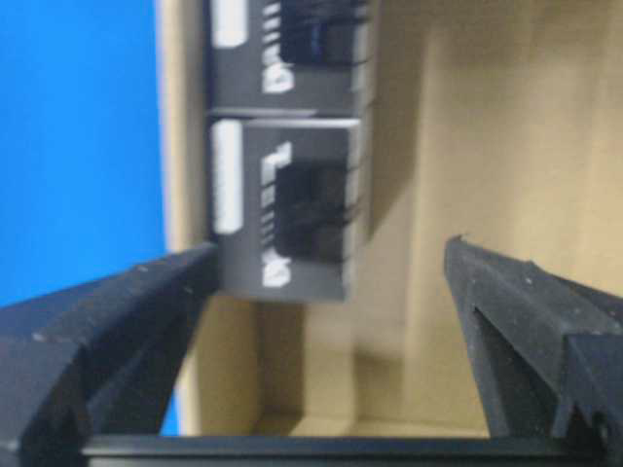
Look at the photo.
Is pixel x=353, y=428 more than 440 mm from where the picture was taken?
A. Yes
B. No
B
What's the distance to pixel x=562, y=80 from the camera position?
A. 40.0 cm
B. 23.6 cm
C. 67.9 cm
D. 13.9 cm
B
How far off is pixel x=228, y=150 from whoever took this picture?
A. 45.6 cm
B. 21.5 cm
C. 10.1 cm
B
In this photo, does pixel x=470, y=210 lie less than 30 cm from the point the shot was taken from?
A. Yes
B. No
A
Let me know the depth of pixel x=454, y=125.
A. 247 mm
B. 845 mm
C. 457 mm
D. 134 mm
A
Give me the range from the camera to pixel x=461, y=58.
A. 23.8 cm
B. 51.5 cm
A
